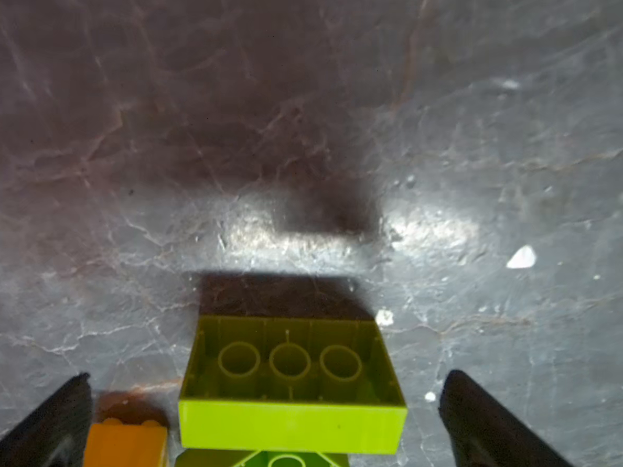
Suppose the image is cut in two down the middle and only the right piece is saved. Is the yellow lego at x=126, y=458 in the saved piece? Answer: no
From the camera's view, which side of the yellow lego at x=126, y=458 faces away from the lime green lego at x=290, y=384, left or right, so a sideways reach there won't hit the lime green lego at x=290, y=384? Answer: left
